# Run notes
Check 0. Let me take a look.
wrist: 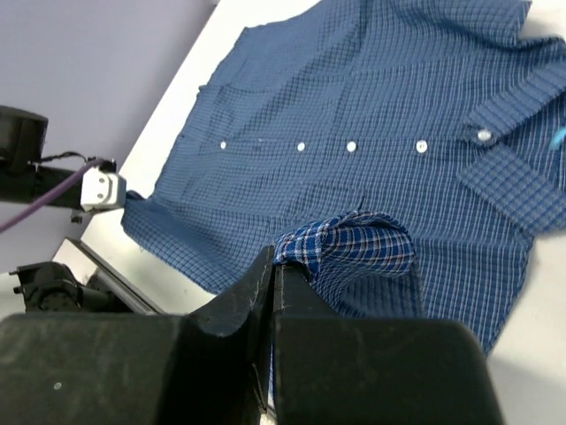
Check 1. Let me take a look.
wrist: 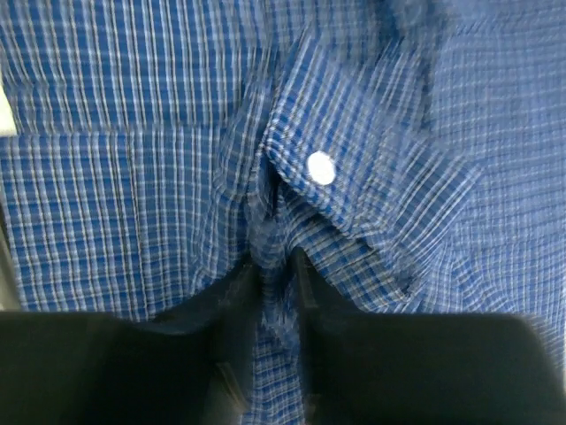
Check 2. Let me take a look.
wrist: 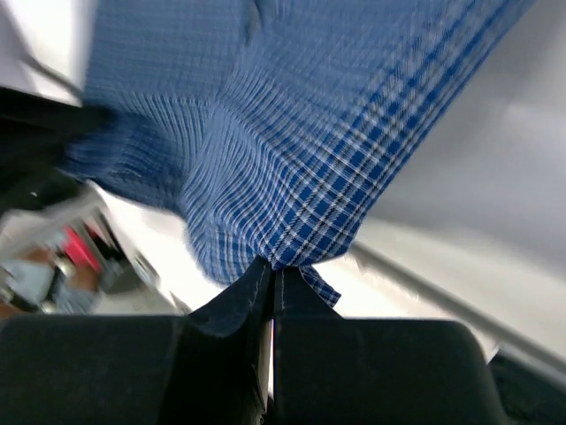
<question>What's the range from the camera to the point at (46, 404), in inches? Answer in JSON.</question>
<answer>{"answer_in": 1.1}</answer>
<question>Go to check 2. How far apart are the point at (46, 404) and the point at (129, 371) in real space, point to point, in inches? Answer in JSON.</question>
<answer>{"answer_in": 0.3}</answer>
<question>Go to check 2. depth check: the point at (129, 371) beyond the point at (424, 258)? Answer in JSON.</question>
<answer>{"answer": false}</answer>
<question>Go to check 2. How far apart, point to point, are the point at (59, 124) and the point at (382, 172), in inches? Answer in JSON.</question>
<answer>{"answer_in": 9.4}</answer>
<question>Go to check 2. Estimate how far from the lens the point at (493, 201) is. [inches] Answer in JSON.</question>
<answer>{"answer_in": 7.4}</answer>
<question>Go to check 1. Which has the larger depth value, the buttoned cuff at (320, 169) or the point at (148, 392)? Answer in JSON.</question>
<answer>{"answer": "buttoned cuff at (320, 169)"}</answer>
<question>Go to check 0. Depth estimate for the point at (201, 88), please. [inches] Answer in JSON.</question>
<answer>{"answer_in": 29.7}</answer>
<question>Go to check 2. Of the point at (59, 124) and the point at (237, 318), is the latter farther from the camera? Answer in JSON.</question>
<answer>{"answer": false}</answer>
